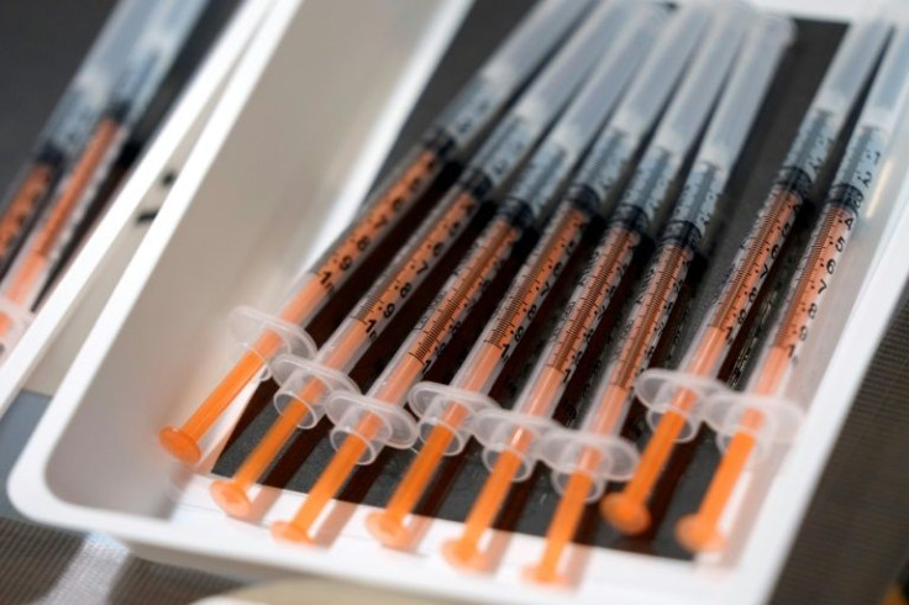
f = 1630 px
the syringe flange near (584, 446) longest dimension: 20 millimeters
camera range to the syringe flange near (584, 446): 329 millimeters
